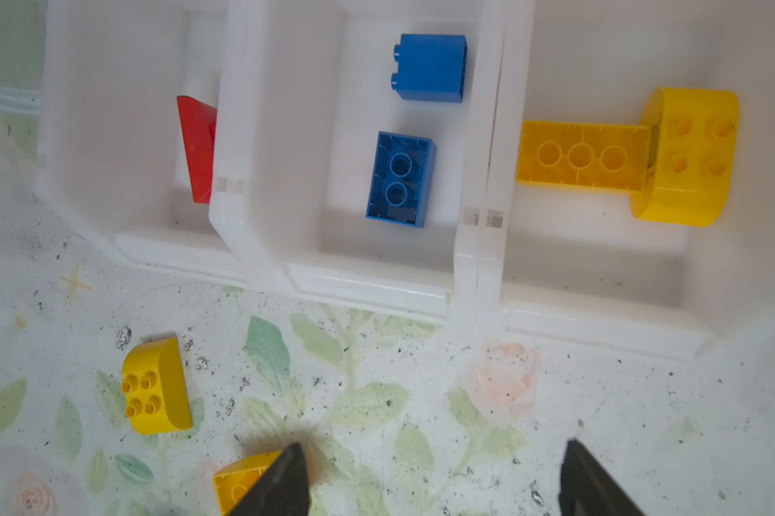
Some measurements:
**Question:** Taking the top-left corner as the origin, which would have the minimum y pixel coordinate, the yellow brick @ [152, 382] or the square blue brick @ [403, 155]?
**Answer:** the square blue brick

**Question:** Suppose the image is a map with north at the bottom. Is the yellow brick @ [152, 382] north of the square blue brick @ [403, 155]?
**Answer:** yes

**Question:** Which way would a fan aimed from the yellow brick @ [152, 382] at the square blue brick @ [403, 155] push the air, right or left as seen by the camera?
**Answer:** right

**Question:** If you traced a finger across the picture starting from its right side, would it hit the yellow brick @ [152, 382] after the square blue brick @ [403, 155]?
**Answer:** yes

